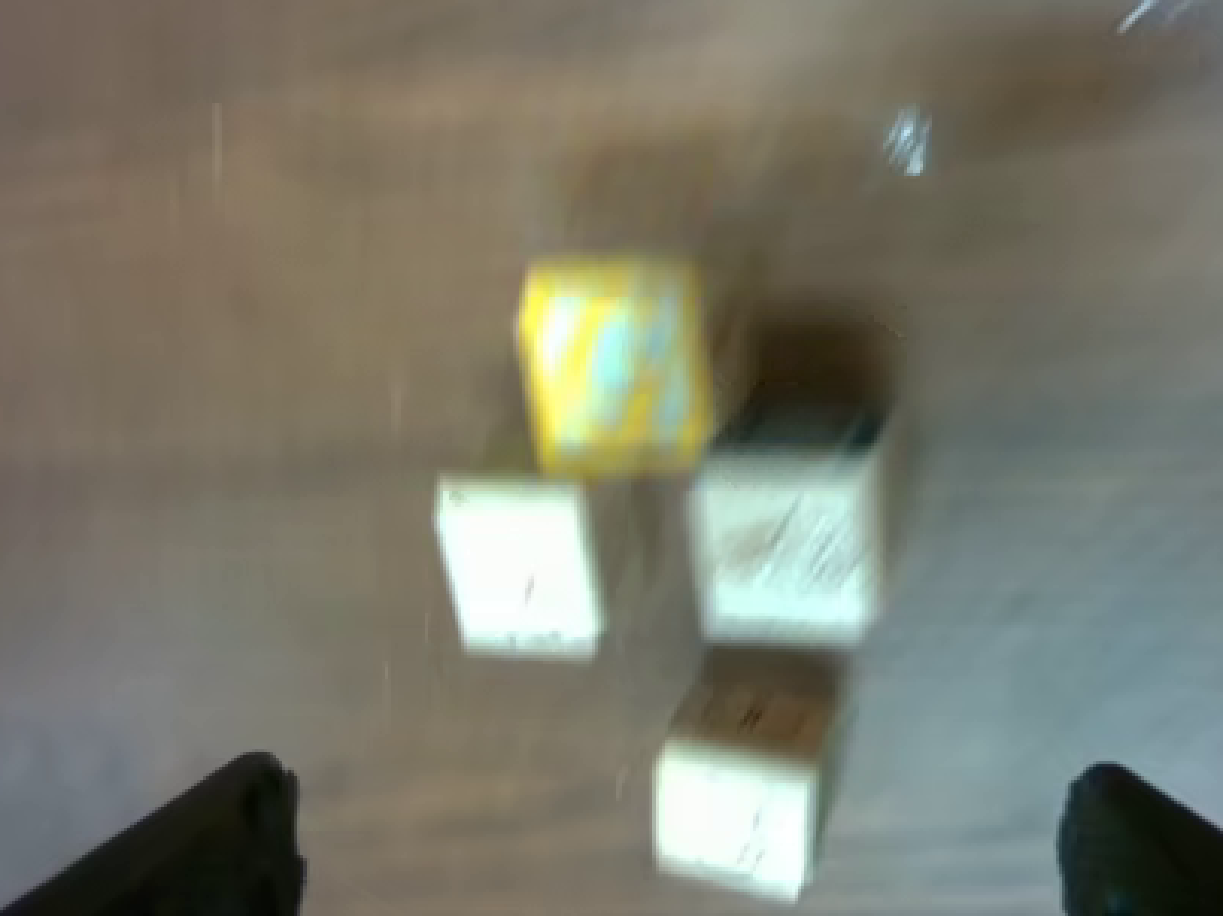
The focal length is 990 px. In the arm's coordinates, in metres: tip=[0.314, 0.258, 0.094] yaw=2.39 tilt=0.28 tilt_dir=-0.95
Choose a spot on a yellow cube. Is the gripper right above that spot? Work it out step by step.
Yellow cube: at (614, 307)
Going straight down, the gripper lands at: (829, 506)
Error right in the picture ~ -0.036 m
Error up in the picture ~ 0.031 m
Picture right, in the arm's axes = (cos(yaw), sin(yaw)) = (cos(2.39), sin(2.39)) = (-0.731, 0.683)
Picture up, in the arm's axes = (-sin(yaw), cos(yaw)) = (-0.683, -0.731)
Move = error right * picture right + error up * picture up = -0.036 * (-0.731, 0.683) + 0.031 * (-0.683, -0.731) = (0.005, -0.047) m
New position = tip + move = (0.314, 0.258) + (0.005, -0.047) = (0.319, 0.211) m
Distance to move = sqrt(0.005**2 + (-0.047)**2) = 0.047 m
Lined up (within 0.02 m)? 0.047 >= 0.02, so no
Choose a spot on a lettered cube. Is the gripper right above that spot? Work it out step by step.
Lettered cube: at (745, 756)
Going straight down, the gripper lands at: (829, 506)
Error right in the picture ~ -0.015 m
Error up in the picture ~ -0.059 m
Picture right, in the arm's axes = (cos(yaw), sin(yaw)) = (cos(2.39), sin(2.39)) = (-0.731, 0.683)
Picture up, in the arm's axes = (-sin(yaw), cos(yaw)) = (-0.683, -0.731)
Move = error right * picture right + error up * picture up = -0.015 * (-0.731, 0.683) + (-0.059) * (-0.683, -0.731) = (0.051, 0.033) m
New position = tip + move = (0.314, 0.258) + (0.051, 0.033) = (0.365, 0.291) m
Distance to move = sqrt(0.051**2 + 0.033**2) = 0.061 m
Lined up (within 0.02 m)? 0.061 >= 0.02, so no
